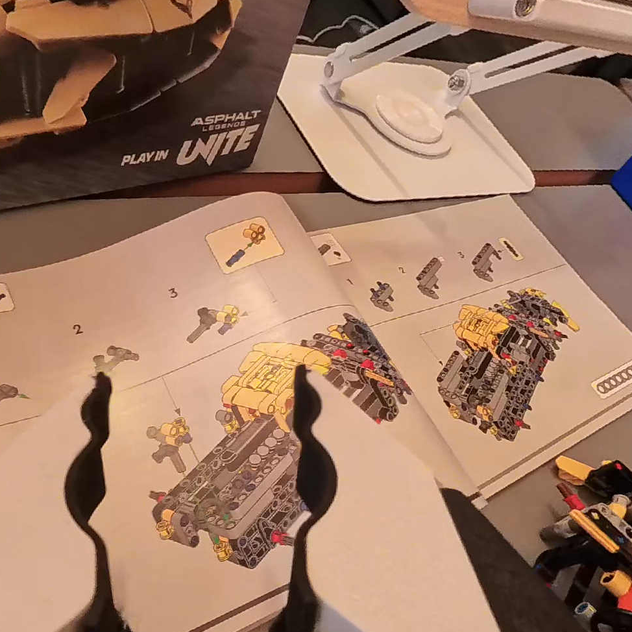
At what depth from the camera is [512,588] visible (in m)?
0.075

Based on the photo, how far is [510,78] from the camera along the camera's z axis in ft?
1.686

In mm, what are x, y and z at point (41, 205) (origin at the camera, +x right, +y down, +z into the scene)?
(-151, -59, 277)

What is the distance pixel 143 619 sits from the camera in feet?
0.561

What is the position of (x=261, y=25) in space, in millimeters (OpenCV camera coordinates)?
(-34, -141, 300)

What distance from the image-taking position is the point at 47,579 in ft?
0.205

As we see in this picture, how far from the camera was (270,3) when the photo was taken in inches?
11.59

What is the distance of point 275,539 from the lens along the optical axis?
0.206m

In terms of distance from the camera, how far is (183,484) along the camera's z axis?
20.9 cm

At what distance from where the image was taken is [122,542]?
18.5 centimetres

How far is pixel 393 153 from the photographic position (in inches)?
18.33

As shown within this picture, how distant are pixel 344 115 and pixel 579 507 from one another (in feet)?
1.089

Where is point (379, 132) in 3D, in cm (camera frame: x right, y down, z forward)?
(4.1, -13.8, 47.7)
